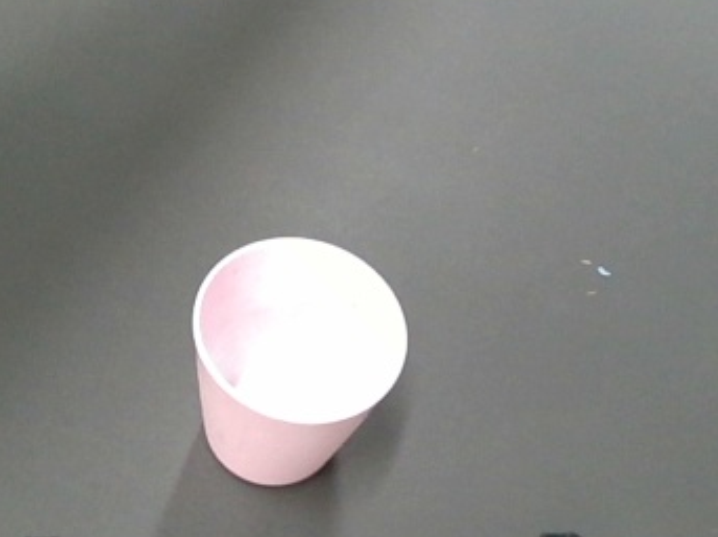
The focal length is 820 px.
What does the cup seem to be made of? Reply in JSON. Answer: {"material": "paper or plastic"}
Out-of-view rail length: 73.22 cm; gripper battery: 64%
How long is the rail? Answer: The rail is 73.22 cm long.
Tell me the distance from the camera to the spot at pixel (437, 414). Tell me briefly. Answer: Approximately 0.372 meters.
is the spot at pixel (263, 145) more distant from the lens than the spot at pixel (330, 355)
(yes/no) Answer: Yes.
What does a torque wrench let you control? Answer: How tightly a bolt is turned
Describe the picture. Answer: A light pink, open-topped cup stands upright on a plain dark grey surface, seen from above, with a few small specks off to the right.
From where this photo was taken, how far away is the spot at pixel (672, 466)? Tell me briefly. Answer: 0.382 meters.
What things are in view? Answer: A pale pink cup, a few tiny specks and a small dark thing at the bottom edge are on a dark grey surface.
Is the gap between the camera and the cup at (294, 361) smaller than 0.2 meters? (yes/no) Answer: No.
